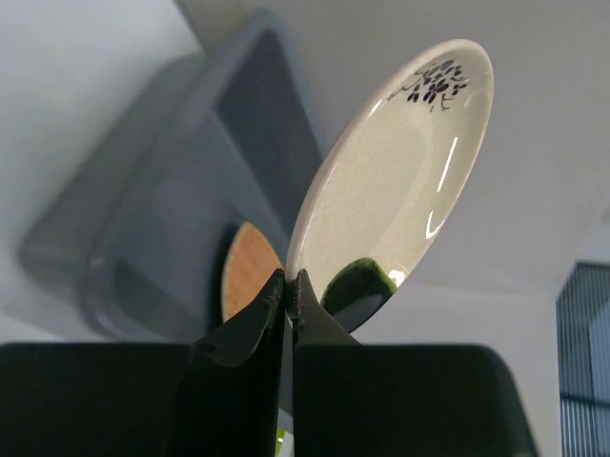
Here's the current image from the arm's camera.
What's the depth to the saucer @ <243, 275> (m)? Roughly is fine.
~0.59 metres

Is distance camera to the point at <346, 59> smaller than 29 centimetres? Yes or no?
no

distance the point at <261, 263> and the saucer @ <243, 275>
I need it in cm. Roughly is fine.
~6 centimetres

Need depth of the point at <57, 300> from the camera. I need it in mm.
~346 millimetres

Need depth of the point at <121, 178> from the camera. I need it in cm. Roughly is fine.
~30 centimetres

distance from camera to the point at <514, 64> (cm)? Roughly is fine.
~43 centimetres

